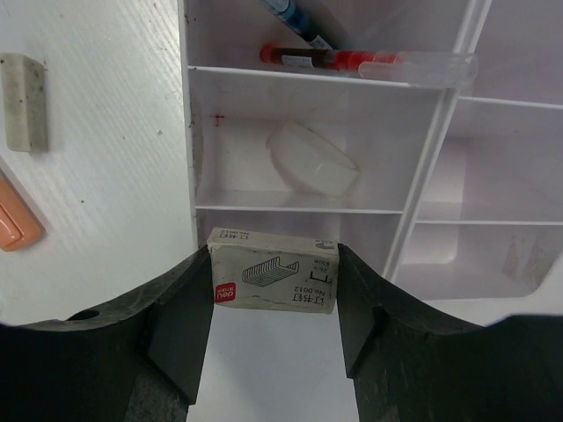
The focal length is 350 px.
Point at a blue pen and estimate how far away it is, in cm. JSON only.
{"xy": [319, 39], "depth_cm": 17.2}
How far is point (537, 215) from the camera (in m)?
0.174
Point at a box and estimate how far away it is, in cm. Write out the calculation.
Position in the image: (262, 272)
Opposite edges: (268, 309), (274, 234)
Size in pixels = sqrt((274 - 268)^2 + (309 - 234)^2) = 75 px
Real size: about 3.1 cm
Depth = focal length * real size / size in pixels = 350 * 3.1 / 75 = 14.5 cm
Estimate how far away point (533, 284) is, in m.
0.196
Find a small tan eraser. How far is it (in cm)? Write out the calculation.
Position in the image: (22, 72)
Opposite edges: (21, 54), (25, 151)
Size in pixels = sqrt((25 - 21)^2 + (151 - 54)^2) = 97 px
Real size: about 5.3 cm
Depth = focal length * real size / size in pixels = 350 * 5.3 / 97 = 19.1 cm
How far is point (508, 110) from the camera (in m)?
0.139
